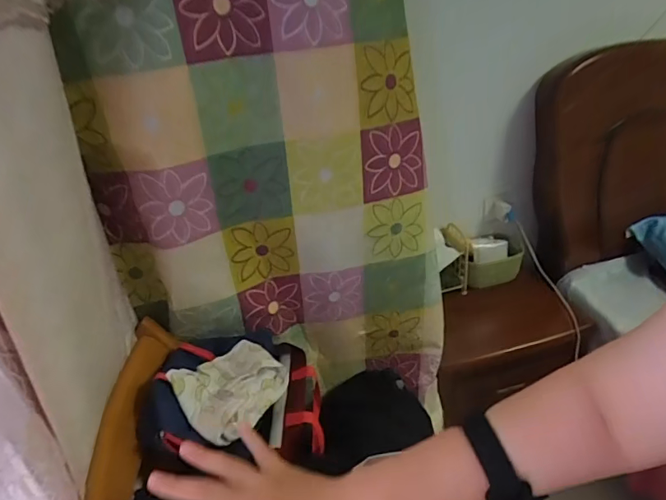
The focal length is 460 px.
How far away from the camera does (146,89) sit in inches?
26.96

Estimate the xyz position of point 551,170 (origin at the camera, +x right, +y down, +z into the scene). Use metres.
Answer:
(0.676, -0.246, 1.439)

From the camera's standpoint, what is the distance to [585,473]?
0.36m

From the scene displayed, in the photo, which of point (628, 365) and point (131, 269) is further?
point (131, 269)

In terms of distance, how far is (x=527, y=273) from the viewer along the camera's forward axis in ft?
5.03

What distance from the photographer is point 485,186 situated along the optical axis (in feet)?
5.08

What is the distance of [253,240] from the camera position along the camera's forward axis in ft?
2.90

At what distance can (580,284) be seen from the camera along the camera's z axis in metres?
1.48

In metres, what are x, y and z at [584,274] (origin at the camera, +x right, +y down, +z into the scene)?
(0.814, 0.079, 1.505)

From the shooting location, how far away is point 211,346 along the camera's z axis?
982 millimetres

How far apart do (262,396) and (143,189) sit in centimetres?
38.2

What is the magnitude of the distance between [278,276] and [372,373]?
360 mm

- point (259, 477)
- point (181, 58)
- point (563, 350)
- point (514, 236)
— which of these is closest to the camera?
point (259, 477)

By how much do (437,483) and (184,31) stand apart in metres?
0.67

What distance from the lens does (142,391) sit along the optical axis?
753 mm

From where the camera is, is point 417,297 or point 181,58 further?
point 417,297

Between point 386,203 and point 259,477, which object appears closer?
point 259,477

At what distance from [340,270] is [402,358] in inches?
13.01

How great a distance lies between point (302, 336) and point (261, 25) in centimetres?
63.5

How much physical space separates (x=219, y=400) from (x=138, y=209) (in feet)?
1.11

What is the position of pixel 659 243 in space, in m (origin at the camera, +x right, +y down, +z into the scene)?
(1.017, -0.019, 1.444)

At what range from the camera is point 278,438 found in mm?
802

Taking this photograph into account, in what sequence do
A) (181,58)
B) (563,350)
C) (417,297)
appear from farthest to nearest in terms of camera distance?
(563,350) → (417,297) → (181,58)
